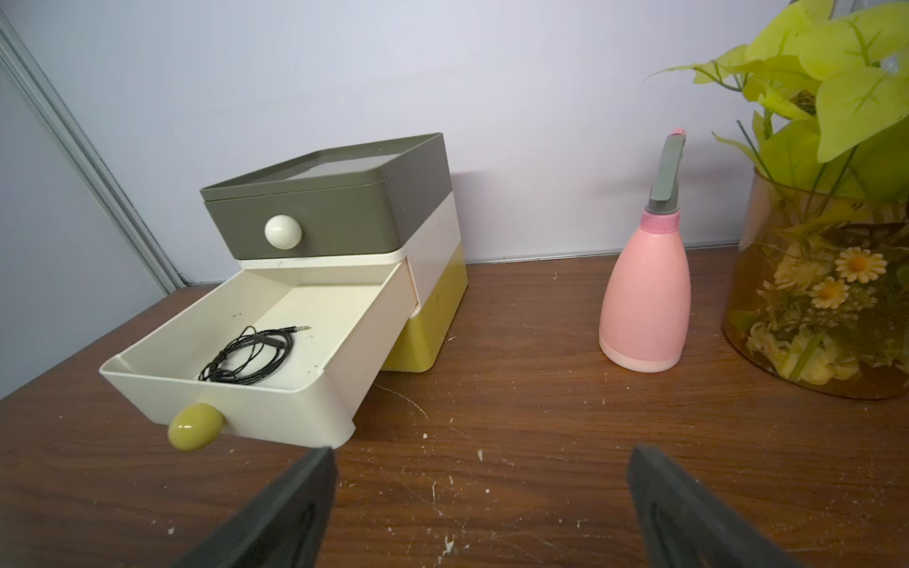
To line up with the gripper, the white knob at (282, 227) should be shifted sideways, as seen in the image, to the right.
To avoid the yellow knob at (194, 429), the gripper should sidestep right.
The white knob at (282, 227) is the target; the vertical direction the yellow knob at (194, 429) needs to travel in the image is up.
